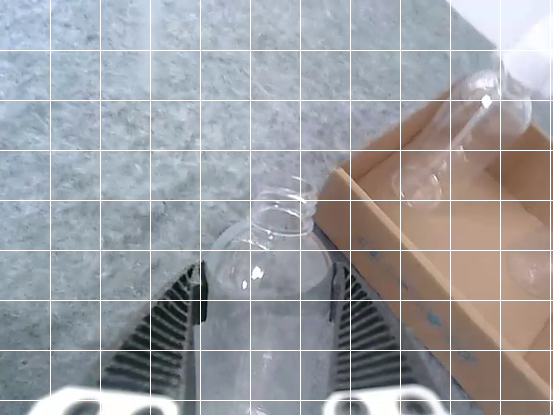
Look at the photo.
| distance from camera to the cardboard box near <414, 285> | 8.2 in |
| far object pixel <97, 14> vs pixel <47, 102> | pixel <97, 14> |
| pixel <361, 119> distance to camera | 12.1 in |
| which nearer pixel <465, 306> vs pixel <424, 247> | pixel <465, 306> |
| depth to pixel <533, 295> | 10.1 in |
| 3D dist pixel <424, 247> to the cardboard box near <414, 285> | 2.4 in |
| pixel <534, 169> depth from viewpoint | 11.0 in |
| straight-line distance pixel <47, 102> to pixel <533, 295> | 13.4 in |
